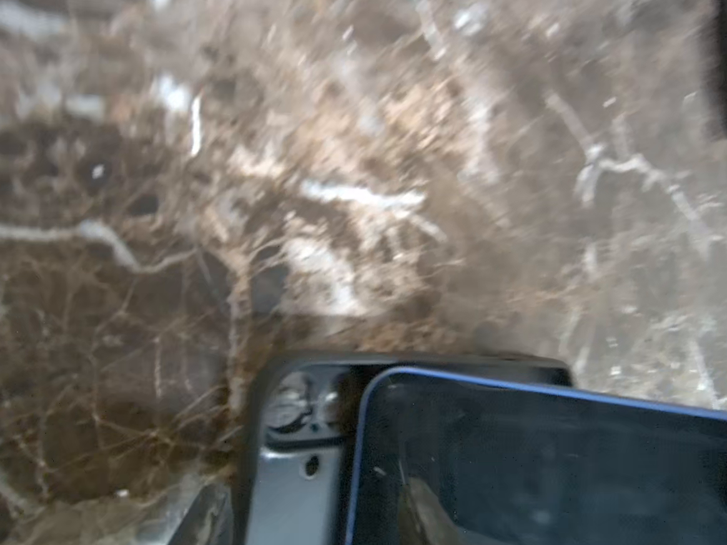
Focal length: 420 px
Query: Is the case at [258, 478] to the gripper's left or to its right?
Result: left
Query: What's the range from the camera to the case at [258, 478]? A rough figure will do.
Result: 11 centimeters
